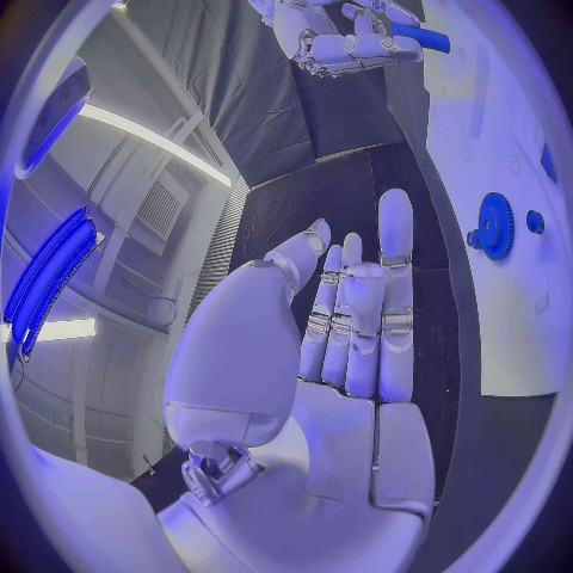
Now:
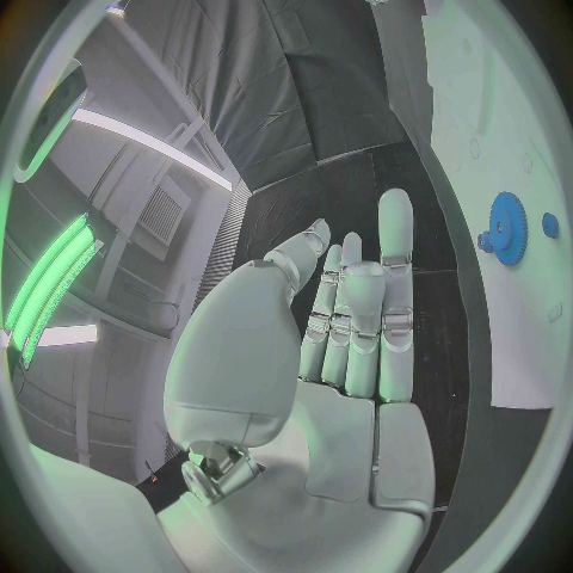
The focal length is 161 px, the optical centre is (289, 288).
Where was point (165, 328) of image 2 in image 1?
[162, 323]
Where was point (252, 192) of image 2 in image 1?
[251, 189]
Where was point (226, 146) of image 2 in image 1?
[225, 142]
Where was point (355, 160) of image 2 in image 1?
[353, 159]
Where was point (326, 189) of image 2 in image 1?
[324, 187]
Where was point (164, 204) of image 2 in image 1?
[162, 199]
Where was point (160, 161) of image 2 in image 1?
[159, 156]
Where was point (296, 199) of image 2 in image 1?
[295, 197]
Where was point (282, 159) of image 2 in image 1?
[281, 156]
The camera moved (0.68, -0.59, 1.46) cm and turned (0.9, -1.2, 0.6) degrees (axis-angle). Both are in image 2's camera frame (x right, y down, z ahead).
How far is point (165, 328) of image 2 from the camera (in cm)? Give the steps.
Same point in image 1: (162, 323)
Lens distortion: too large to triangulate
Estimated depth ≈ 118.5 cm
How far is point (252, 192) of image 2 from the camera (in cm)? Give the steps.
Same point in image 1: (251, 189)
Lens distortion: too large to triangulate
Estimated depth ≈ 136.8 cm
